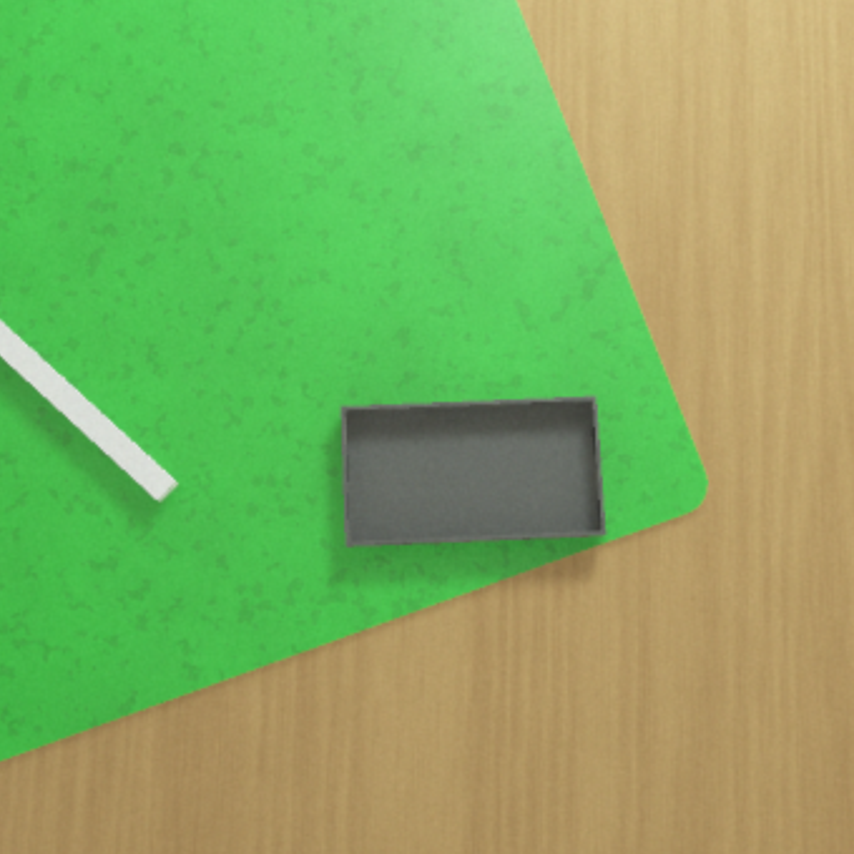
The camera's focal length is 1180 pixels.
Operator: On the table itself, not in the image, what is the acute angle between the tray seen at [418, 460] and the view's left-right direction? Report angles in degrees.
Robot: 3
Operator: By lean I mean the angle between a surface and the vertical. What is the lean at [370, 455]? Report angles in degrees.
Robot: 90
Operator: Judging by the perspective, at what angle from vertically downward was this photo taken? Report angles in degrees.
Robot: 10
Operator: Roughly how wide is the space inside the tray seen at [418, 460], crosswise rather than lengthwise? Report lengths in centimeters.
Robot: 5.4
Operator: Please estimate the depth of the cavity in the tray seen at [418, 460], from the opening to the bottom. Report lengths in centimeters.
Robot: 0.8
